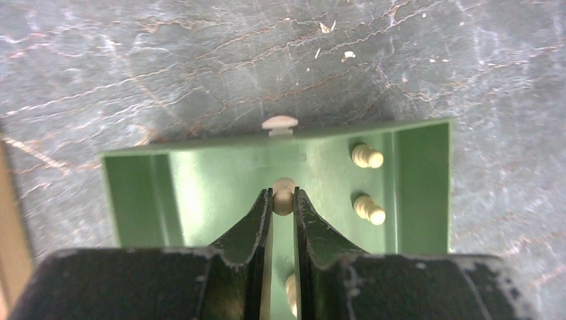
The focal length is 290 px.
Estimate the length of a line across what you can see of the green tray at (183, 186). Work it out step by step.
True span ~ 18.4 cm
Edges: (107, 186), (448, 186)
Span in the image = 448 - 107 = 341 px
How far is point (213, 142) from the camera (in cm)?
17.4
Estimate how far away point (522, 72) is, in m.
0.225
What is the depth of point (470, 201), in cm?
23.3
